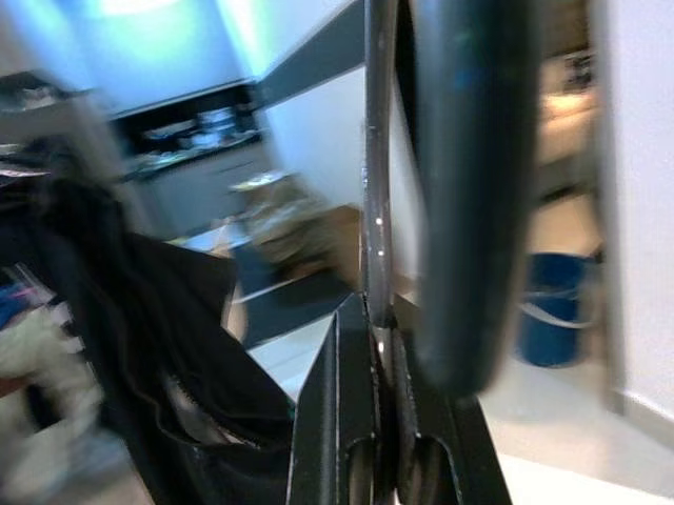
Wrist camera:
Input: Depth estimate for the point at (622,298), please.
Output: 0.935m
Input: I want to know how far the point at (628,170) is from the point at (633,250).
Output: 0.168m
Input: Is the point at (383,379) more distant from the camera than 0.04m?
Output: yes
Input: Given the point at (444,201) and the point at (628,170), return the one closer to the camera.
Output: the point at (444,201)
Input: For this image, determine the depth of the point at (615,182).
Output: 0.882m
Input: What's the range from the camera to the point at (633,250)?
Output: 0.890m
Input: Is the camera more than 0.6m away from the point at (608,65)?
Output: yes
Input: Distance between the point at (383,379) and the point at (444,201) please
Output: 0.034m
